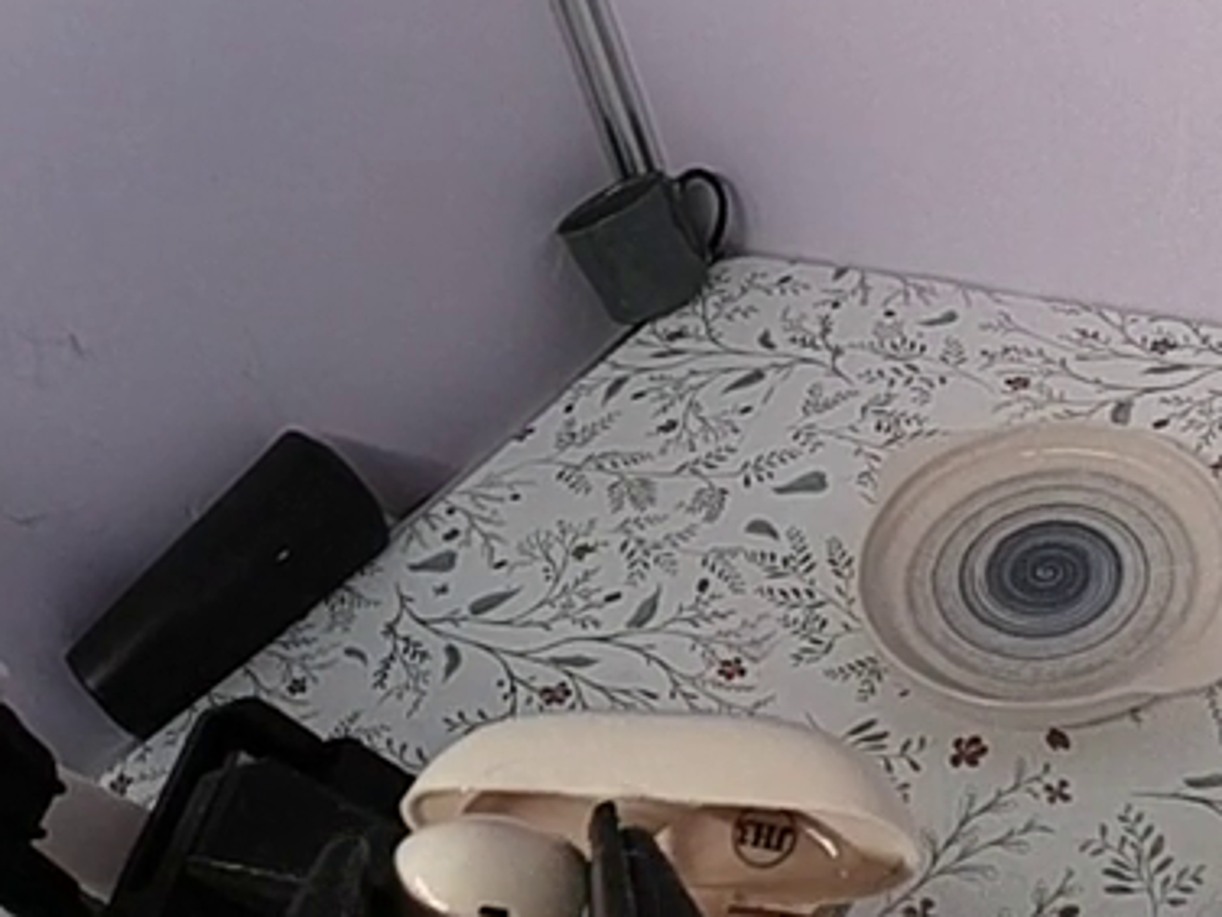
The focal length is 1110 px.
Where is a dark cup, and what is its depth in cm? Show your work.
Location: (638, 242)
Edges: (588, 281), (727, 197)
Span in the image = √((727 − 588)² + (281 − 197)²) = 162 px
True span ≈ 12.7 cm
Depth = focal length × true span / span in the image = 1110 × 12.7 / 162 = 87.0 cm
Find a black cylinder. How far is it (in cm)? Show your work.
Location: (297, 525)
Edges: (178, 539), (275, 636)
Span in the image = √((275 − 178)² + (636 − 539)²) = 137 px
True span ≈ 8.4 cm
Depth = focal length × true span / span in the image = 1110 × 8.4 / 137 = 68.1 cm
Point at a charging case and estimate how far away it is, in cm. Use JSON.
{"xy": [781, 827], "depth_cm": 9.6}
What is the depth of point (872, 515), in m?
0.521
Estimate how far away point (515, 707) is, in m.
0.541
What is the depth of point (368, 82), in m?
0.736
